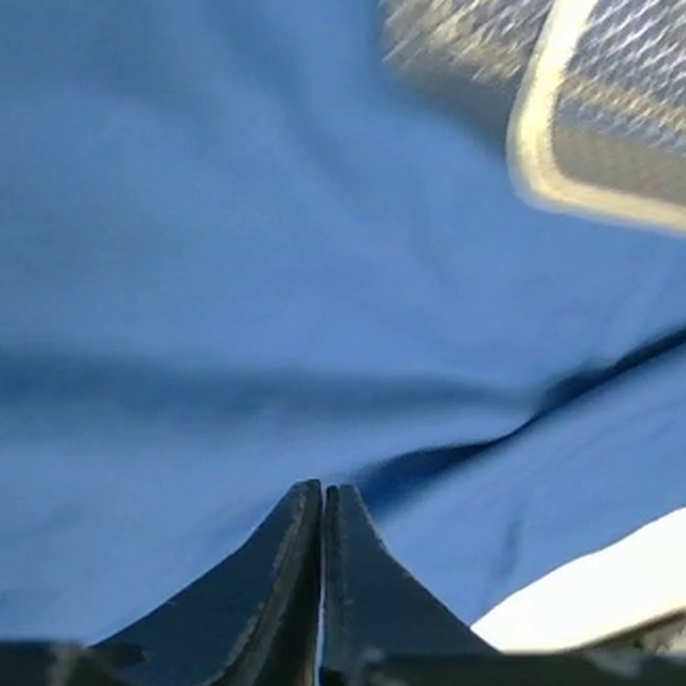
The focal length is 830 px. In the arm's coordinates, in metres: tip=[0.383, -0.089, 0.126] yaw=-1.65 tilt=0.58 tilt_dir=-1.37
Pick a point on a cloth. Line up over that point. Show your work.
Cloth: at (108, 205)
Going straight down, the gripper lands at: (130, 240)
Gap right in the picture ~ -0.004 m
Gap up in the picture ~ 0.011 m
Picture right, in the arm's axes = (cos(yaw), sin(yaw)) = (cos(-1.65), sin(-1.65)) = (-0.079, -0.997)
Picture up, in the arm's axes = (-sin(yaw), cos(yaw)) = (0.997, -0.079)
Move = gap right * picture right + gap up * picture up = -0.004 * (-0.079, -0.997) + 0.011 * (0.997, -0.079) = (0.011, 0.003) m
Goal = tip + move = (0.383, -0.089) + (0.011, 0.003) = (0.394, -0.086) m
Length of the move = sqrt(0.011**2 + 0.003**2) = 0.011 m
Already lined up (within 0.02 m)? 0.011 < 0.02, so yes
